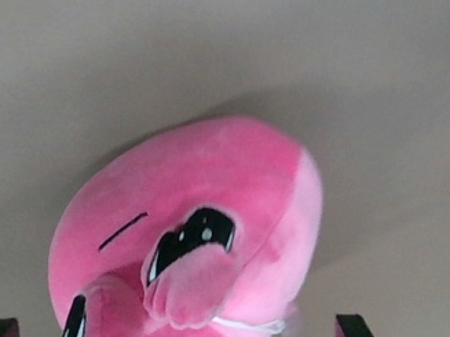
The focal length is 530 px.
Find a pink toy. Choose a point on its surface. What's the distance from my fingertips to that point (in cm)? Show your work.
Where the fingertips would meet: pixel (178, 325), depth ~ 16.4 cm
Pink toy: pixel (182, 253), depth ~ 22.4 cm
Forward = object depth - fingertip depth = 22.4 - 16.4 = 6.0 cm
Right of the fingertips ~ -0.2 cm
Down from the fingertips ~ -0.8 cm
Distance = sqrt(forward**2 + right**2 + down**2) = sqrt(6.0**2 + (-0.2)**2 + (-0.8)**2) = 6.1 cm
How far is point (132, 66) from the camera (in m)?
0.388
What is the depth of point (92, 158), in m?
0.408
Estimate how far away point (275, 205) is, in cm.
28.6
